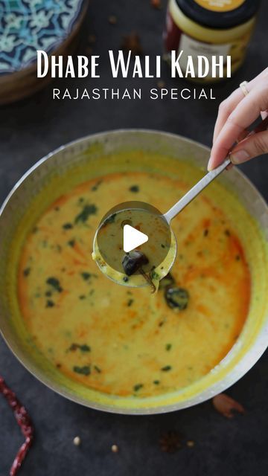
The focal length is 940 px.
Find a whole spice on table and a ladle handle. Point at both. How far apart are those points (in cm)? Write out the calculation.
Whole spice on table: at (227, 405), depth ~ 91.4 cm
Ladle handle: at (195, 190), depth ~ 83.7 cm
Gap in the image plane ~ 20.8 cm
Depth gap = 91.4 - 83.7 = 7.7 cm
Straight-line distance = sqrt(gap in the image plane**2 + depth gap**2) = sqrt(20.8**2 + 7.7**2) = 22.2 cm
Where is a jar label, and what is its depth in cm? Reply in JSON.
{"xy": [199, 51], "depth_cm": 94.3}
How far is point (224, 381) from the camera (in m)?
0.882
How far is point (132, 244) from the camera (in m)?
0.851
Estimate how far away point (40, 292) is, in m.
0.924
